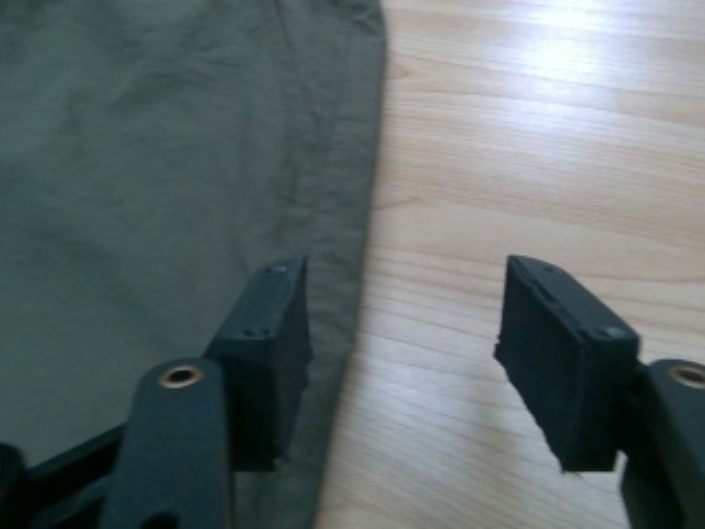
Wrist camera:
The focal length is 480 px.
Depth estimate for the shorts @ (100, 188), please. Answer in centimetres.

About 18.1 cm

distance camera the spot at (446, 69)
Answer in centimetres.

About 19.5 cm

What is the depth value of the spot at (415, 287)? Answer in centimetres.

About 14.8 cm

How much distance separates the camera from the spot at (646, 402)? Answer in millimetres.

About 66 mm

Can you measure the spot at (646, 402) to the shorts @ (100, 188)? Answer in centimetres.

About 18.4 cm

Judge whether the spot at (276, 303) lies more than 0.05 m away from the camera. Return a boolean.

True

